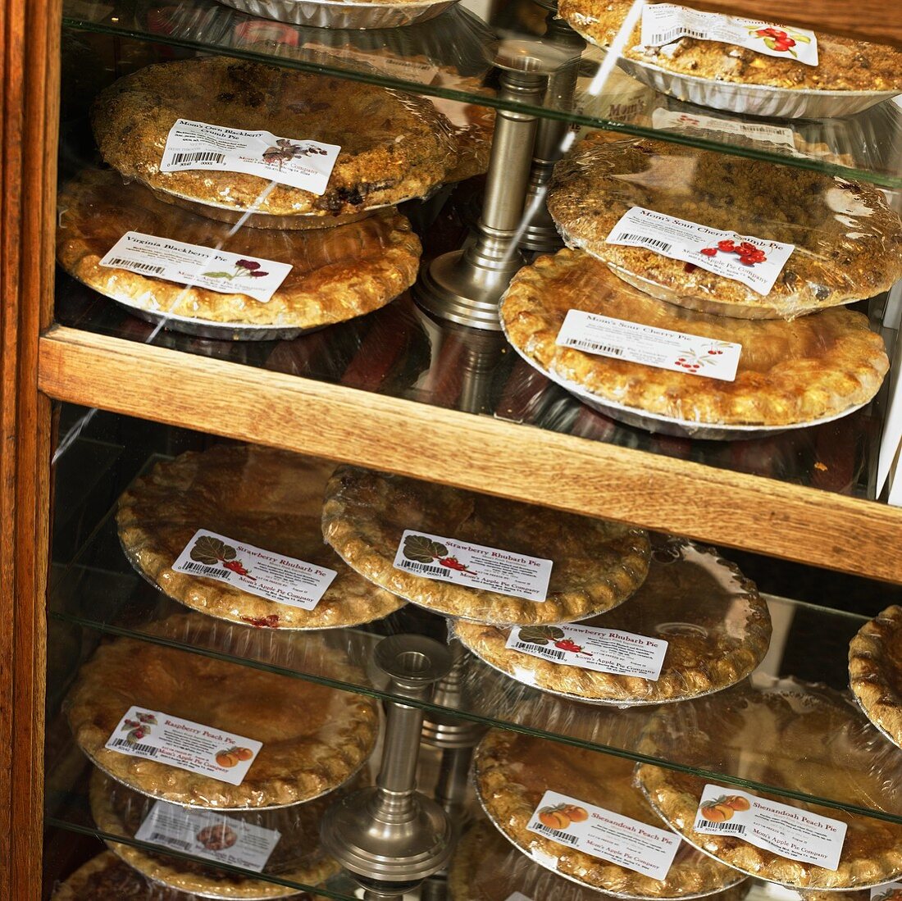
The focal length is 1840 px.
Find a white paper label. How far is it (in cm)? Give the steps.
Location: (703, 246)
Edges: (617, 223), (781, 268)
Size in pixels = sqrt((781 - 617)**2 + (268 - 223)**2) = 170 px
Physical size ~ 10.7 cm
Depth = focal length * physical size / size in pixels = 1840 * 10.7 / 170 = 115.8 cm
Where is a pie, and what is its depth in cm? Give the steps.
Location: (763, 369)
Edges: (501, 312), (880, 385)
Size in pixels = sqrt((880 - 501)**2 + (385 - 312)**2) = 386 px
Physical size ~ 23.8 cm
Depth = focal length * physical size / size in pixels = 1840 * 23.8 / 386 = 113.5 cm
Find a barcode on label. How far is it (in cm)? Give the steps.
Location: (136, 266)
Edges: (107, 263), (165, 270)
Size in pixels = sqrt((165 - 107)**2 + (270 - 263)**2) = 58 px
Physical size ~ 3.7 cm
Depth = focal length * physical size / size in pixels = 1840 * 3.7 / 58 = 117.4 cm
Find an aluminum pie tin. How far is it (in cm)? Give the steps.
Location: (676, 424)
Edges: (511, 345), (865, 405)
Size in pixels = sqrt((865 - 511)**2 + (405 - 345)**2) = 359 px
Physical size ~ 21.8 cm
Depth = focal length * physical size / size in pixels = 1840 * 21.8 / 359 = 111.7 cm
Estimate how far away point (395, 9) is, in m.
1.14
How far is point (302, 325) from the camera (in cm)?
113.5
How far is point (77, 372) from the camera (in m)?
1.14
